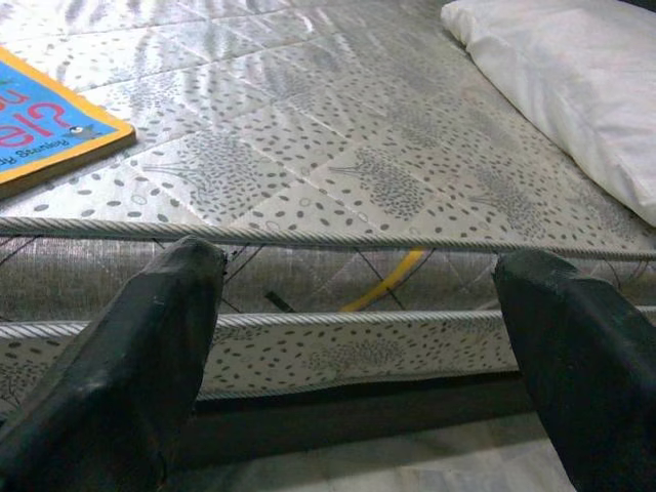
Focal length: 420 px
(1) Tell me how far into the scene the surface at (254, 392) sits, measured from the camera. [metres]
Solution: 0.430 metres
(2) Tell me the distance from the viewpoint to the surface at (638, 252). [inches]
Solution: 18.3 inches
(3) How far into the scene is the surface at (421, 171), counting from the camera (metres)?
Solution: 0.446 metres
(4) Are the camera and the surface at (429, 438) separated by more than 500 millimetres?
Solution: yes
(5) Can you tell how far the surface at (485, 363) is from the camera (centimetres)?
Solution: 51.8 centimetres
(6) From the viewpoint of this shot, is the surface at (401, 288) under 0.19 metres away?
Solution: no
